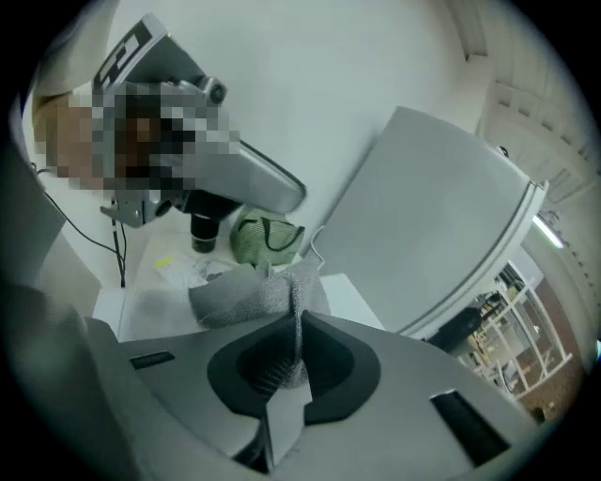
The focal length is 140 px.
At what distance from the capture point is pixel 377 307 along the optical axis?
520 mm

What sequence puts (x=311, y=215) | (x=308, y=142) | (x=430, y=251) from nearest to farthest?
(x=430, y=251) < (x=308, y=142) < (x=311, y=215)

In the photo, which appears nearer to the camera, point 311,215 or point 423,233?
point 423,233

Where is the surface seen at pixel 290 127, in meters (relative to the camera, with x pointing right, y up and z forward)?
(-0.033, 0.439, 0.473)

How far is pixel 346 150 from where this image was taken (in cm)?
62.3

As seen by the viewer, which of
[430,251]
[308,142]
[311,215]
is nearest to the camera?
[430,251]

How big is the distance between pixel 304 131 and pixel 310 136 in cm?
3.3

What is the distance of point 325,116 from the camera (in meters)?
0.481

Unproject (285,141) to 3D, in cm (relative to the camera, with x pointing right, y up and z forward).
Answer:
(-5.6, 39.3, 50.4)

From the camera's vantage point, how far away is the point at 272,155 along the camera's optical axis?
1.719 feet

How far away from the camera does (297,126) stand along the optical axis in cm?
47.9

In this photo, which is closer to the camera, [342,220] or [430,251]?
[430,251]

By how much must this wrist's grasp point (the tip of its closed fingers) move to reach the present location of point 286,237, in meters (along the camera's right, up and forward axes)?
(-0.043, 0.061, 0.466)

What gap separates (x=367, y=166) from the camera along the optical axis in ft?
1.772

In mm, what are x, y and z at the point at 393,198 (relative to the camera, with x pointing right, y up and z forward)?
(362, 154, 473)

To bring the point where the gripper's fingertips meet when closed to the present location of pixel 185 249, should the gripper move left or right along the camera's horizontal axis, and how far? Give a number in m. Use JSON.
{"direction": "left", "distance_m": 0.390}

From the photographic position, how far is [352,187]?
60.1 cm

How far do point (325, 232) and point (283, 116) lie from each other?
55.2cm

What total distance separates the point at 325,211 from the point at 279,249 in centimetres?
40.3

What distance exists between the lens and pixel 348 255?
627 millimetres

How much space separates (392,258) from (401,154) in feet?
1.337

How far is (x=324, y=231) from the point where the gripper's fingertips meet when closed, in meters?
0.641

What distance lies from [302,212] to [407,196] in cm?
50.7

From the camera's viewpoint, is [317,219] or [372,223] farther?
[317,219]

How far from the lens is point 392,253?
0.487 metres

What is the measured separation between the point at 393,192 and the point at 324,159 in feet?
1.137

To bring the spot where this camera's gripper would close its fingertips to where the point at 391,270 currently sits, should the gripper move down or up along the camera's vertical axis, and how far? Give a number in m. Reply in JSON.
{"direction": "down", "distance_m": 0.068}
